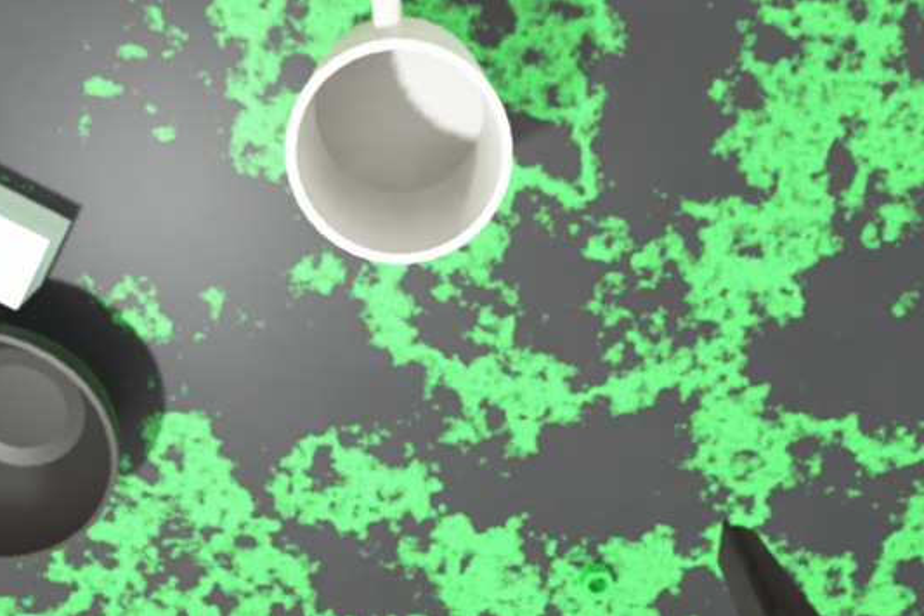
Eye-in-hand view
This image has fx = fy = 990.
[request] From the tips of the fingers, how far is it to the bowl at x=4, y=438?
[reply] approx. 17.1 in
[request] From the tips of the fingers, how far is it to the mug?
[reply] approx. 13.8 in
[request] From the tips of the fingers, how far is it to the nut?
[reply] approx. 17.5 in
[request] From the tips of the fingers, how far is it to the surface at x=321, y=271?
[reply] approx. 14.4 in
[request] From the tips of the fingers, how far is it to the surface at x=517, y=68?
[reply] approx. 14.1 in
